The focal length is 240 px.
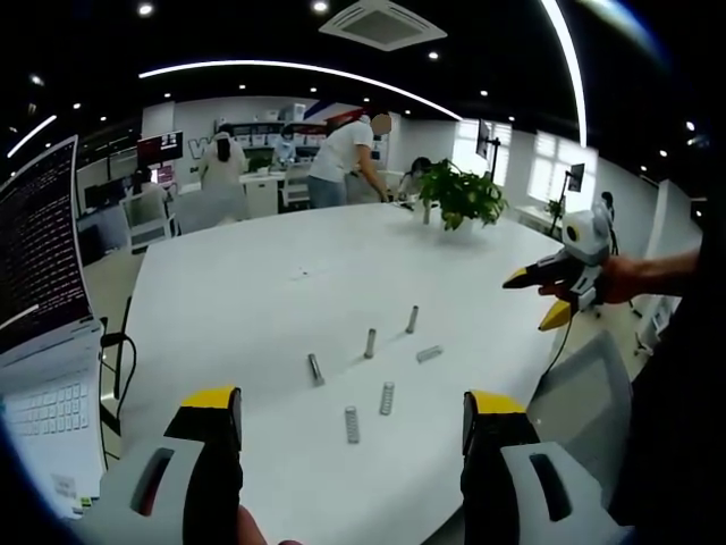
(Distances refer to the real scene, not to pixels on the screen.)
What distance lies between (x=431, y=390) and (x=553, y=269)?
0.269 metres

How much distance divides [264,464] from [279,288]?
0.400 meters

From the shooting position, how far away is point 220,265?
62.9cm

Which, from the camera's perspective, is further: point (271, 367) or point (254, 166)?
point (254, 166)

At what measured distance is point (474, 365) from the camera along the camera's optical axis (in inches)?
14.94

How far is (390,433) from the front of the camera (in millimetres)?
271

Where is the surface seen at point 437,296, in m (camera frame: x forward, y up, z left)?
(0.570, -0.033, -0.198)

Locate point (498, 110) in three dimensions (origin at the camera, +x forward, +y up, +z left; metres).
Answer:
(3.771, 4.027, -3.292)

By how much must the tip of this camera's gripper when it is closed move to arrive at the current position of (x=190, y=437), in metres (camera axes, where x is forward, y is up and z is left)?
(-0.061, 0.005, 0.062)

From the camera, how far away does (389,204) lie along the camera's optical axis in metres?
1.471

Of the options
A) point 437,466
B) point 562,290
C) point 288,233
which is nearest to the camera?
point 437,466

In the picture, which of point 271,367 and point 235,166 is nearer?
point 271,367

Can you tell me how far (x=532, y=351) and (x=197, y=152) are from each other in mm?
6172

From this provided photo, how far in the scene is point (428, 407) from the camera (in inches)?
12.16

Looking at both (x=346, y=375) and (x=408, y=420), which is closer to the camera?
(x=408, y=420)

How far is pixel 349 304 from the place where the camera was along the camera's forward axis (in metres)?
0.518

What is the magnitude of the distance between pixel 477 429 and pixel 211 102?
6411 millimetres

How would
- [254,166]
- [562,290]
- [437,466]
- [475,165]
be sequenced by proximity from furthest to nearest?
[475,165] > [254,166] > [562,290] > [437,466]

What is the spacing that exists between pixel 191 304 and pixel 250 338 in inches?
8.03

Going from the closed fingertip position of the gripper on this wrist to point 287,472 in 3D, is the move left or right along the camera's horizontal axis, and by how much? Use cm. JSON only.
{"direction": "left", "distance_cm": 8.6}

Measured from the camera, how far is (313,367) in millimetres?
360

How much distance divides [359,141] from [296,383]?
1.552m

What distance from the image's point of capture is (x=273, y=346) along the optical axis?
0.390 meters

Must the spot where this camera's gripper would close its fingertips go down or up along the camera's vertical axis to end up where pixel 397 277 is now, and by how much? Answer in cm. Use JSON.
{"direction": "up", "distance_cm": 7.4}

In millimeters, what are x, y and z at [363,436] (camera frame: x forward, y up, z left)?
(265, -198, -8)

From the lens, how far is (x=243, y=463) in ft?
0.679

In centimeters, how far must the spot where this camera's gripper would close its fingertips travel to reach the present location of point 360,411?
21.9
